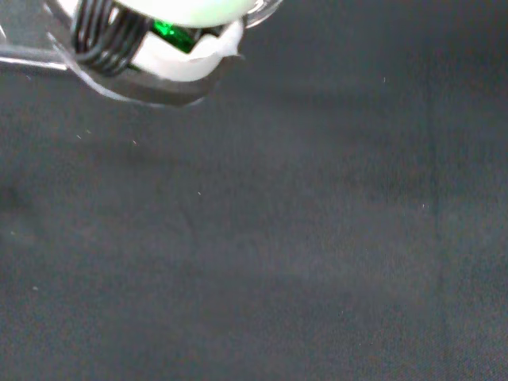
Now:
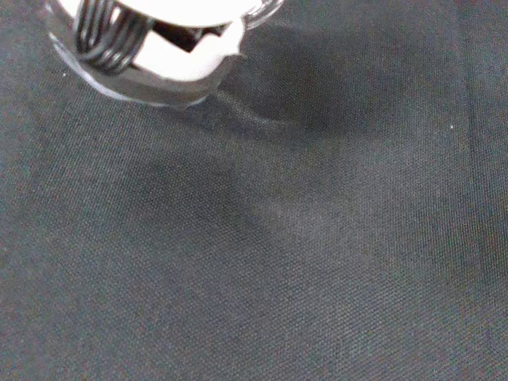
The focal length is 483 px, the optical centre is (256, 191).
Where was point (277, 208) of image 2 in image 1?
[321, 259]
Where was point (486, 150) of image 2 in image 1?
[448, 217]
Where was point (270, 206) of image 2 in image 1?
[317, 258]
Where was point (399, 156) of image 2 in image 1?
[393, 224]
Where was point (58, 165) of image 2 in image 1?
[201, 242]
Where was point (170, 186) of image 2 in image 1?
[260, 250]
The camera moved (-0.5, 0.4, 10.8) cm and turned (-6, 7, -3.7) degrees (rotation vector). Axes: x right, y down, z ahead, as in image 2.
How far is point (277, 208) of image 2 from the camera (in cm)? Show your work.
Same point in image 1: (321, 259)
Lens distortion: small
With the camera's turn undone = (321, 259) rotated by (6, -7, 3.7) degrees = (258, 210)
Disparity in x = 258 - 277 = -19 px
Pixels from centre = 258 - 256 = 2 px
Depth = (focal length * move right - pixels from centre * move ahead) / disparity = (483 * (-0.5) - 2 * 10.8) / (-19) = (-241.5 - 21.6) / (-19) = -263.1 / (-19) = 13.8 cm
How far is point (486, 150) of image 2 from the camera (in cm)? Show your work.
Same point in image 1: (448, 217)
Lens distortion: small
With the camera's turn undone = (448, 217) rotated by (6, -7, 3.7) degrees = (382, 176)
Disparity in x = 382 - 486 = -104 px
Pixels from centre = 382 - 256 = 126 px
Depth = (focal length * move right - pixels from centre * move ahead) / disparity = (483 * (-0.5) - 126 * 10.8) / (-104) = (-241.5 - 1360.8) / (-104) = -1602.3 / (-104) = 15.4 cm
